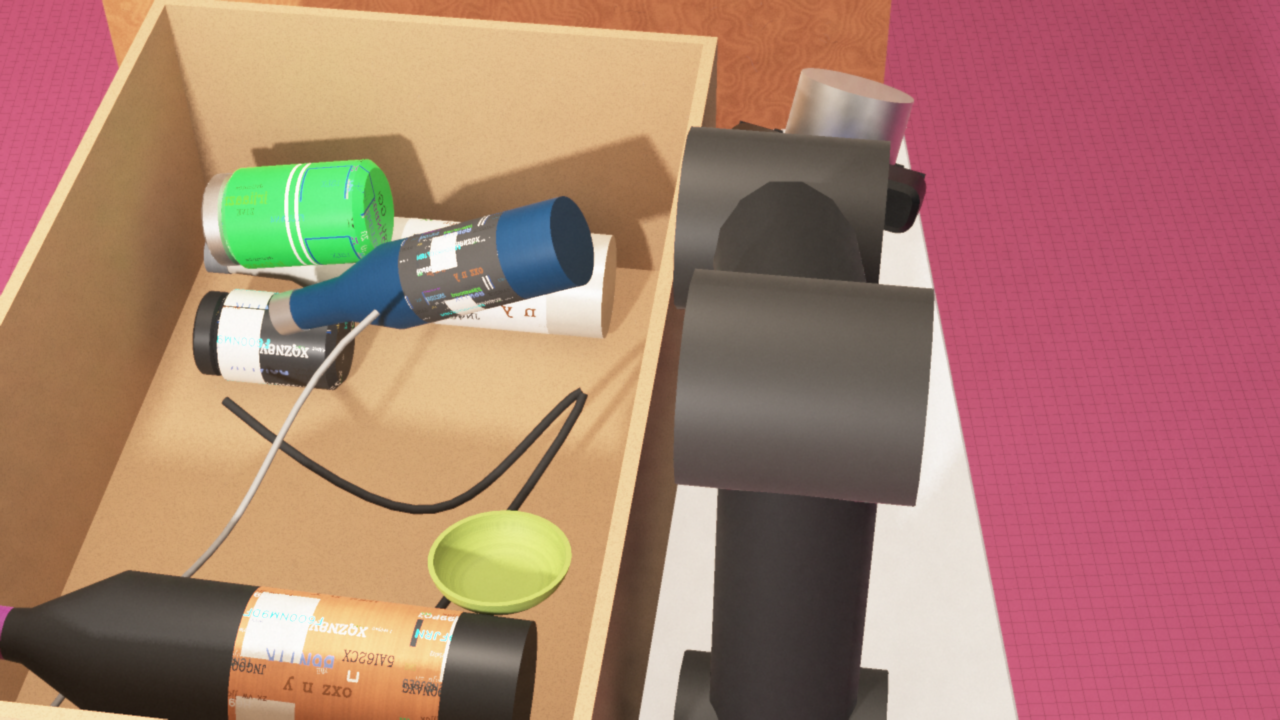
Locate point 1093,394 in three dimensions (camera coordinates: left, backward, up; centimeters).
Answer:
(-51.5, -228.5, -3.9)

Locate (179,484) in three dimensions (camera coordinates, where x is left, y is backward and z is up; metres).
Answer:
(0.319, -1.392, -0.086)

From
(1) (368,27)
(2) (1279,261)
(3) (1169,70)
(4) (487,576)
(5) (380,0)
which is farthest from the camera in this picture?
(3) (1169,70)

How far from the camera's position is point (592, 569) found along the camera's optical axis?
4.382 ft

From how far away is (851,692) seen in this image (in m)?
1.064

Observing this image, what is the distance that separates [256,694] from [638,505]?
233mm

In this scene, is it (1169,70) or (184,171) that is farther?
(1169,70)

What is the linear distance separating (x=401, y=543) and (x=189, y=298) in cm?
30.0

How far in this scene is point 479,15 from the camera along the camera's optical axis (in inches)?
69.74

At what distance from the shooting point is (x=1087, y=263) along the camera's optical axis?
7.997 feet

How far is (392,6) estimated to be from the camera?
176.2 cm

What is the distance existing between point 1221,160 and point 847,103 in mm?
1358

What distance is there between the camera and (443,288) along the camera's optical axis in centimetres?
131.5

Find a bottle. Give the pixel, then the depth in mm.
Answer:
(451, 271), 1309 mm

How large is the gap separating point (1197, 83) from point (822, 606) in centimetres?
186.8

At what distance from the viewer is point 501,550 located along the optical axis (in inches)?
46.39

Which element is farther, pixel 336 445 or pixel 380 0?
pixel 380 0

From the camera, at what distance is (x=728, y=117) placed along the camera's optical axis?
1.862 meters
